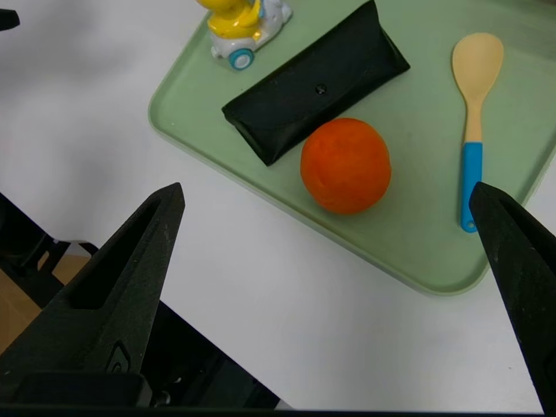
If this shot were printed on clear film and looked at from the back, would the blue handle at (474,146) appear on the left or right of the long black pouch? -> left
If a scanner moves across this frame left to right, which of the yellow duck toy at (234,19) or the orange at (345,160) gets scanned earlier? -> the yellow duck toy
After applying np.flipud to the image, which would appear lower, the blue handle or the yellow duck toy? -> the yellow duck toy
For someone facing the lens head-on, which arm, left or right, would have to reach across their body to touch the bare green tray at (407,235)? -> right
